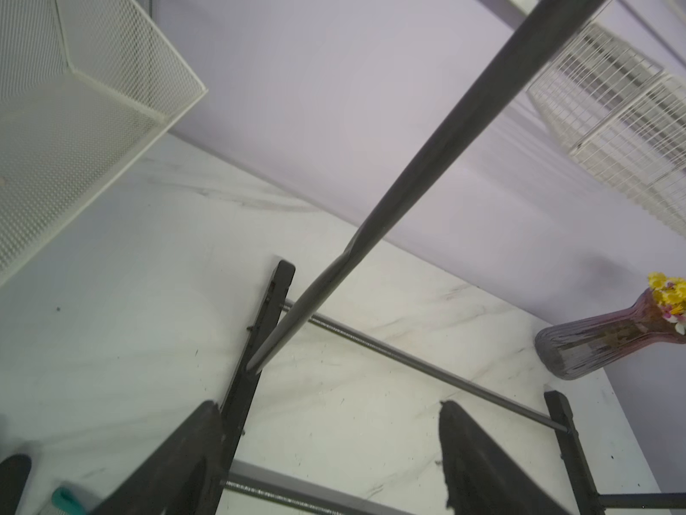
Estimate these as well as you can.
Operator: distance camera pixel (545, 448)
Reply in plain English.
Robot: I'd estimate 50.6 centimetres.
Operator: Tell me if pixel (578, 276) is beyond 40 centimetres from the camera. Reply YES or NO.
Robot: YES
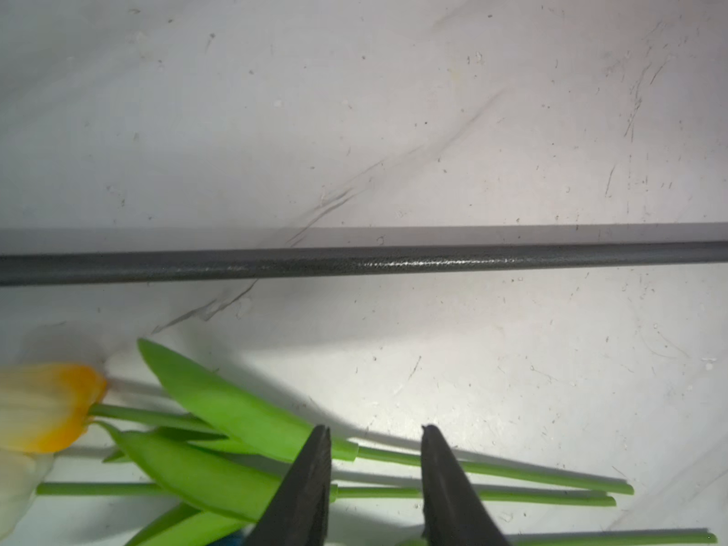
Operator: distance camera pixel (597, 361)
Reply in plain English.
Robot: I'd estimate 17.8 centimetres.
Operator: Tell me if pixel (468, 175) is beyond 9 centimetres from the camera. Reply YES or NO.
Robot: YES
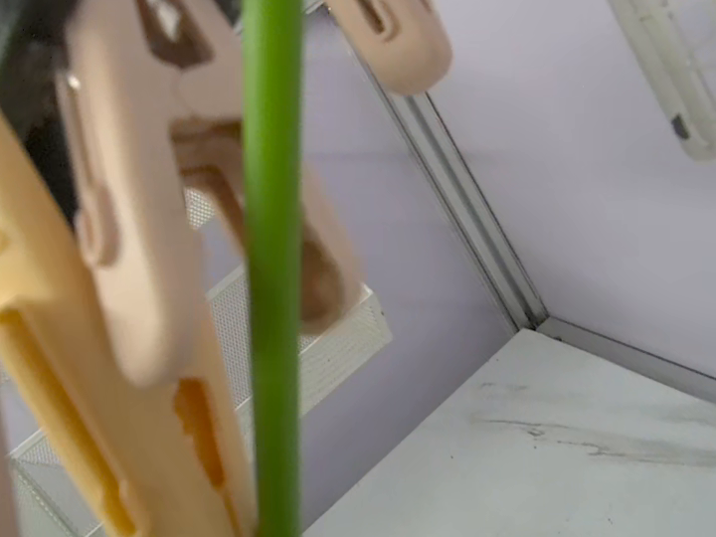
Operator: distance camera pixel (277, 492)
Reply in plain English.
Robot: I'd estimate 7.0 centimetres.
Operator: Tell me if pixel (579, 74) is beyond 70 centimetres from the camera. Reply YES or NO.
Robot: NO
